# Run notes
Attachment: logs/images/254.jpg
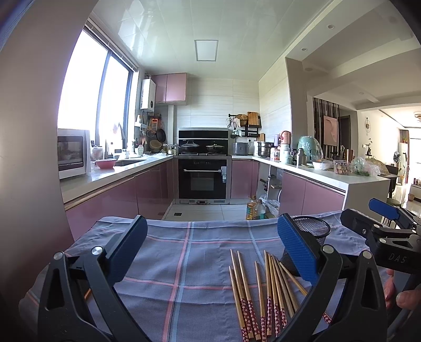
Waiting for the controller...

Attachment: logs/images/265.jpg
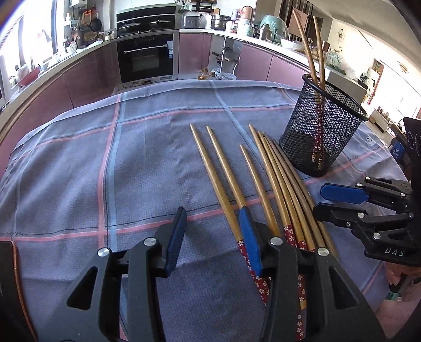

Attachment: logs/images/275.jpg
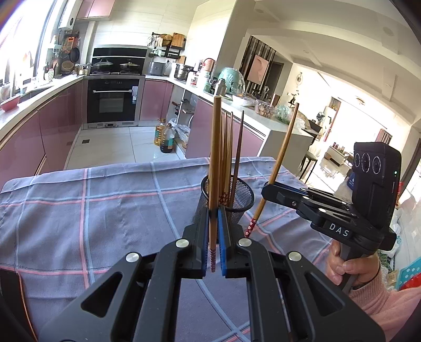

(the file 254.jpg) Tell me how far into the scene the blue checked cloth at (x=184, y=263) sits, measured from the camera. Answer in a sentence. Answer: I'd say 0.3 m.
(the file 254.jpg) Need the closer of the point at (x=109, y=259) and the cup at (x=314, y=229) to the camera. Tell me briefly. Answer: The point at (x=109, y=259), I think.
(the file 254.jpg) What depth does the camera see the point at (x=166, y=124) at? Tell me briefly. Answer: 2.9 m or so.
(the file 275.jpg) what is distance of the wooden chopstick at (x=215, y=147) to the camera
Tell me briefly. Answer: Around 0.1 m.
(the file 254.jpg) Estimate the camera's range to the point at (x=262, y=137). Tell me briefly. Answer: Approximately 2.8 m.
